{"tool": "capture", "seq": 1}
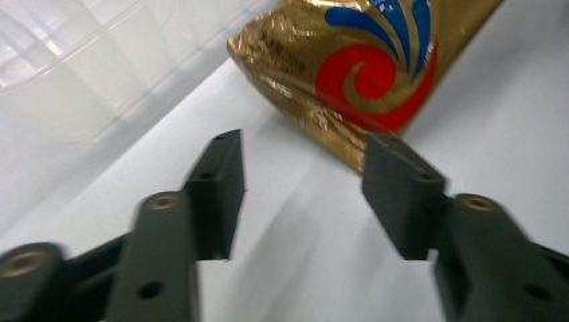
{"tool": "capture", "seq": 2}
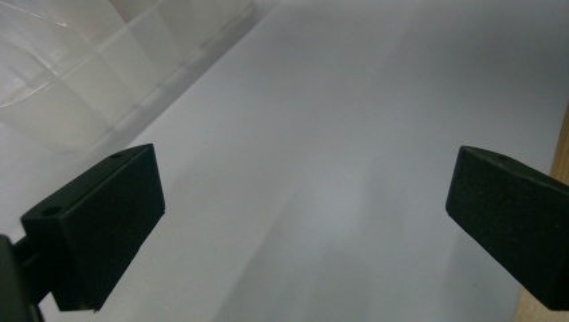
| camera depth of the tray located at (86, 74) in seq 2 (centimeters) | 17 |
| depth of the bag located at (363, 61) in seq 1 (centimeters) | 13 |
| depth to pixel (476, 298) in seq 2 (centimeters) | 12 |
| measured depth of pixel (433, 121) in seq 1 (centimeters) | 16 |
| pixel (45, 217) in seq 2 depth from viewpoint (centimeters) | 6 |
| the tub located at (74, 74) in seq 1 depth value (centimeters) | 14 |
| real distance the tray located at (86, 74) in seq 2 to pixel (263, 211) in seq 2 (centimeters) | 13 |
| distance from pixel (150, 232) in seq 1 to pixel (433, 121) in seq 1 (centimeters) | 15 |
